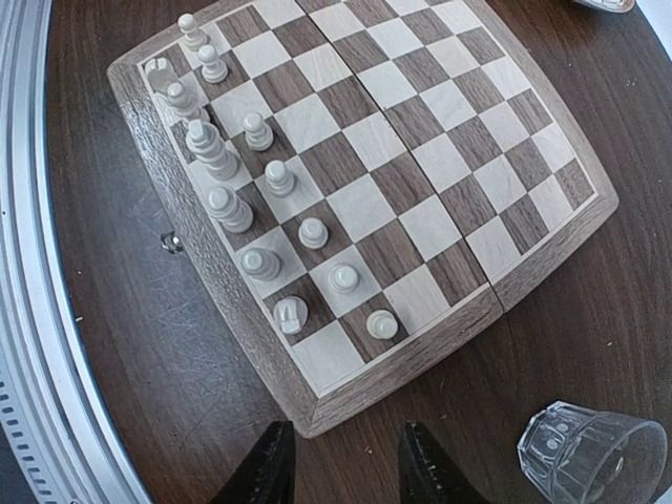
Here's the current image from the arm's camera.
[INFO] viewer distance to the surface at (269, 295): 19.2 cm.
[INFO] the surface at (487, 219) camera range: 20.6 cm.
[INFO] the surface at (354, 408) z distance from camera: 18.9 cm.
[INFO] the surface at (87, 432) distance to camera: 19.3 cm.
[INFO] camera-to-surface at (374, 277) distance: 19.7 cm.
